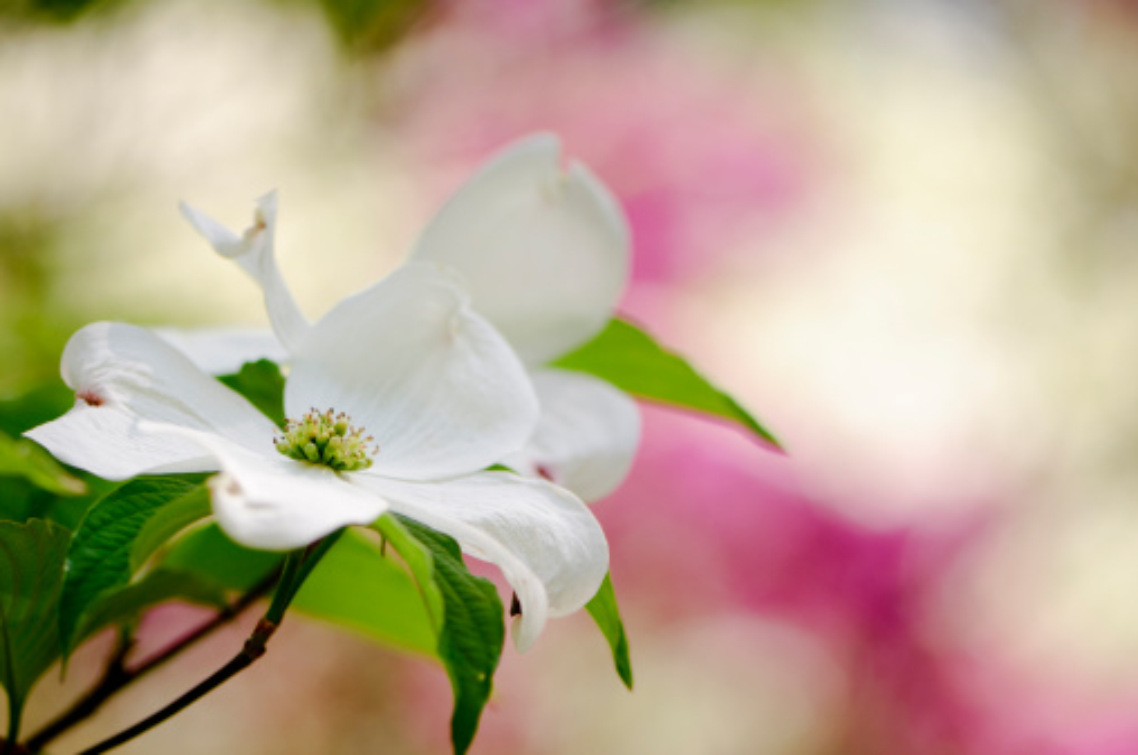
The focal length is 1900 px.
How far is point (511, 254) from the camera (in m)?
0.339
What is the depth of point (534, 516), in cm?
25.8
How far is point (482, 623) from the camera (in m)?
0.245
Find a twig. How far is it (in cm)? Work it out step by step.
Pixel: (249, 648)
Edge pixels: (79, 753), (341, 532)
Apparent span = sqrt((341 - 79)^2 + (753 - 532)^2) = 343 px
Physical span ≈ 4.6 cm
Distance from the camera = focal length * physical span / apparent span = 1900 * 4.6 / 343 = 25.5 cm
